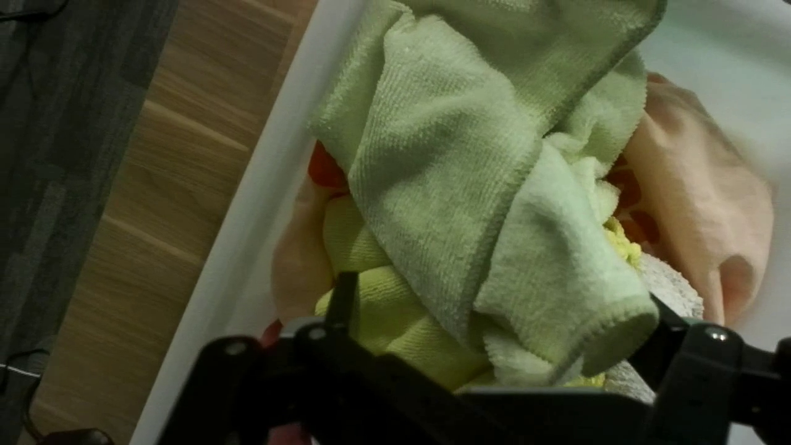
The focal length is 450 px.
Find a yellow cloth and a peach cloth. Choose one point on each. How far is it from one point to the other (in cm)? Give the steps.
Yellow cloth: pixel (399, 331), depth ≈ 22.8 cm
Peach cloth: pixel (696, 214), depth ≈ 21.2 cm
Offset across the image ≈ 15.0 cm
Depth offset = 22.8 - 21.2 = 1.6 cm
Total distance = √(offset across the image² + depth offset²) = √(15.0² + 1.6²) = 15.1 cm
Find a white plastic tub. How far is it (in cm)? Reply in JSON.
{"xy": [718, 47], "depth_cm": 20.2}
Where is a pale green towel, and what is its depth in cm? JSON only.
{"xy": [465, 135], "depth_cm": 18.2}
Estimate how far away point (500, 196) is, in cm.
16.9
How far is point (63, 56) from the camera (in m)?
1.392
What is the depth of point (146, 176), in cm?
59.6
